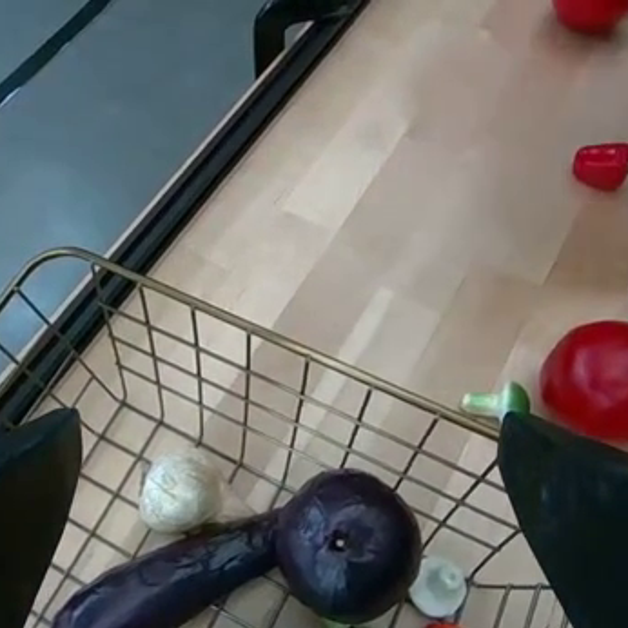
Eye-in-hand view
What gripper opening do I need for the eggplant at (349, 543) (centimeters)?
Approximately 6.7 cm.
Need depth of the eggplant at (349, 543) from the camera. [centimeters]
Maybe 26.1 cm.
